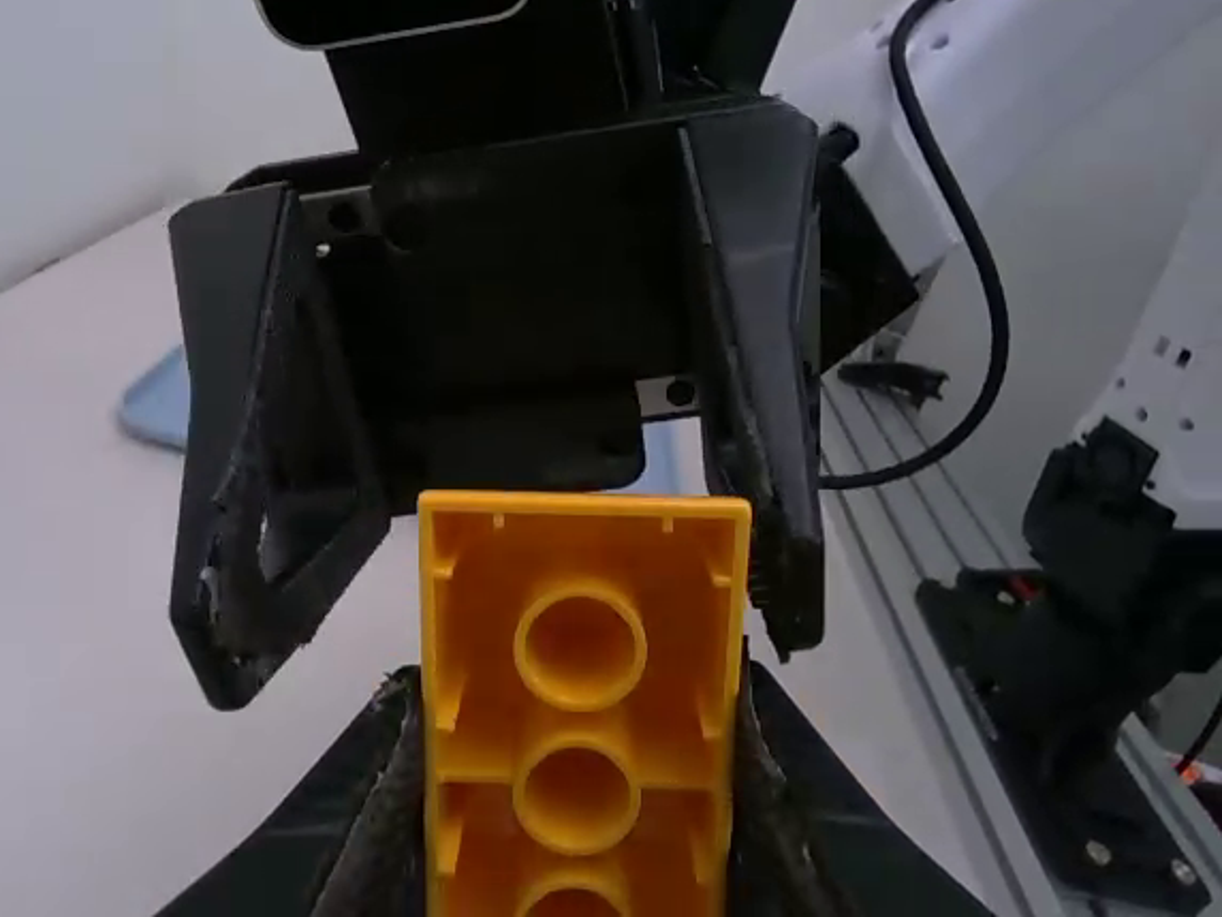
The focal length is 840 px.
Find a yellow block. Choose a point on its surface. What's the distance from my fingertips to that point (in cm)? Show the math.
Where the fingertips would meet: at (560, 714), depth ≈ 9.5 cm
Yellow block: at (586, 715), depth ≈ 8.5 cm
Forward = object depth - fingertip depth = 8.5 - 9.5 = -1.0 cm
Right of the fingertips ≈ 0.3 cm
Down from the fingertips ≈ -0.3 cm
Distance = √(forward² + right² + down²) = √((-1.0)² + 0.3² + (-0.3)²) = 1.1 cm
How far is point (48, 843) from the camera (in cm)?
29.9
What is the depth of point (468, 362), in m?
0.147
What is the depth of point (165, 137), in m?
0.832
